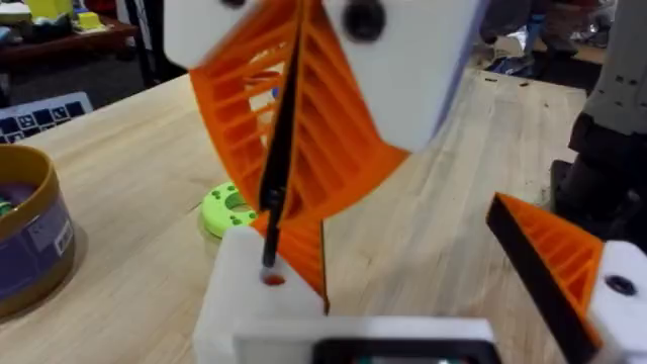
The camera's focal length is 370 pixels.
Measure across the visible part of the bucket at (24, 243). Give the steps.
Physical size ~ 13.4 cm
Edge pixels: (38, 151), (38, 301)
Apparent size = 301 - 151 = 150 px
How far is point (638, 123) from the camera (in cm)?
34.8
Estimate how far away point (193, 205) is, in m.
0.434
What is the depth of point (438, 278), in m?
0.364
